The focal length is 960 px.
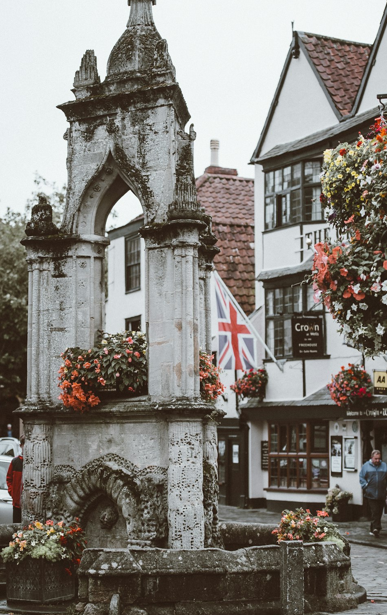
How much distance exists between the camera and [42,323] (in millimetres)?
11516

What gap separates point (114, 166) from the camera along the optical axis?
1142 cm

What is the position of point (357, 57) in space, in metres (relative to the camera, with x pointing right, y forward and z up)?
(4.92, 28.88, 7.48)

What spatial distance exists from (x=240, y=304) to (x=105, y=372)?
20.2 metres

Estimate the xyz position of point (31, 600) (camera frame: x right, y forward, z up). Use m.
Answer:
(-1.67, 9.96, -3.03)

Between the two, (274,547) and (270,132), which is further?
(270,132)

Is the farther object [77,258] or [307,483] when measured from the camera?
[307,483]

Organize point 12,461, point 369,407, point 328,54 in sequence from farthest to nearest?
point 328,54, point 369,407, point 12,461

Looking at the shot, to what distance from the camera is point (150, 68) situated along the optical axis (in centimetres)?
1138

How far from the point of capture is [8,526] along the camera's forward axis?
11.8m

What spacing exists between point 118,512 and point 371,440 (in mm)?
14785

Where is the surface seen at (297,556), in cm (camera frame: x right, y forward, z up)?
(101, 933, -241)

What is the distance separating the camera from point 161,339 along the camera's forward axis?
10726 millimetres

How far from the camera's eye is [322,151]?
1029 inches

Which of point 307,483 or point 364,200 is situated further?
point 307,483

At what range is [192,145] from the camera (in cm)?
1122

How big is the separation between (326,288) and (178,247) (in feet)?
6.91

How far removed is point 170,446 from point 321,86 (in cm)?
1881

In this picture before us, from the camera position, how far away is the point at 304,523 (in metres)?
10.8

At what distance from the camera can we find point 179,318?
34.6 feet

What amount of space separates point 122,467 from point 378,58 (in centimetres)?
1697

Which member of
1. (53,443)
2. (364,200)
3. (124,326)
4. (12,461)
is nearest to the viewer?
(364,200)

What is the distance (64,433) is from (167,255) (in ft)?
7.86
